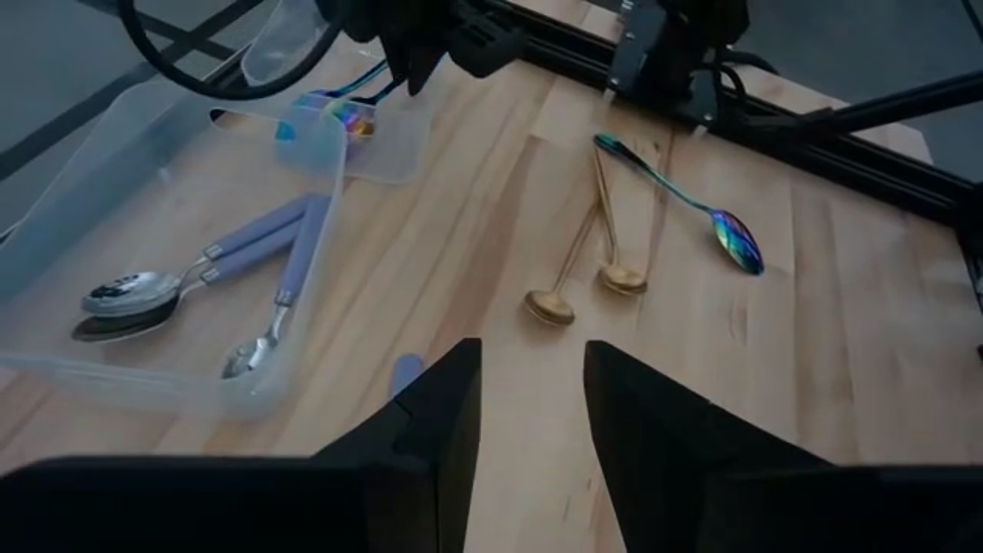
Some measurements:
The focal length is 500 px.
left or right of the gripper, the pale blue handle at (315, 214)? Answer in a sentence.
Compared with the jaws, the pale blue handle at (315, 214) is off to the left.
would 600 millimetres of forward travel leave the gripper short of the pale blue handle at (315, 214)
no
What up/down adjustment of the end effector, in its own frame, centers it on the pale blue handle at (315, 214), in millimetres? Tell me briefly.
Shift 24 millimetres down.
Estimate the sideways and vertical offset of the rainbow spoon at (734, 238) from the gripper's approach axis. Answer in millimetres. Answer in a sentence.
The gripper should go 206 millimetres to the right and 61 millimetres down.
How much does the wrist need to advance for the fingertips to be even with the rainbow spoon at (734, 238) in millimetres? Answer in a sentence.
The approach depth from the fingertips to the rainbow spoon at (734, 238) is about 337 millimetres.
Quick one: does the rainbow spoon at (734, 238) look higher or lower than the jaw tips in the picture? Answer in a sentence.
In the picture, the rainbow spoon at (734, 238) appears higher than the jaw tips.
